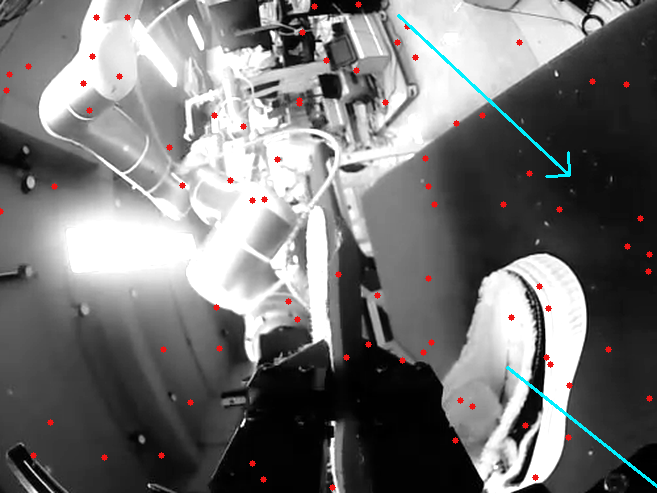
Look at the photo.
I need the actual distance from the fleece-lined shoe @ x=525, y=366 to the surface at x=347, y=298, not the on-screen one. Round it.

12cm

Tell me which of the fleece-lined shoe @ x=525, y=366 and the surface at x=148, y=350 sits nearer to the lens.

the fleece-lined shoe @ x=525, y=366

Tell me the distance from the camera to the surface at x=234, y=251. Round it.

35cm

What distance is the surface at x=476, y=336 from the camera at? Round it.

19cm

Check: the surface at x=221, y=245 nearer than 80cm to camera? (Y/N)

Y

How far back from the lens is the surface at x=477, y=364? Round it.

19cm

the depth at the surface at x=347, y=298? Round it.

10cm

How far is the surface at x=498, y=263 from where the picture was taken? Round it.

22cm

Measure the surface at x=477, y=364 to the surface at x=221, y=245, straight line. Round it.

33cm

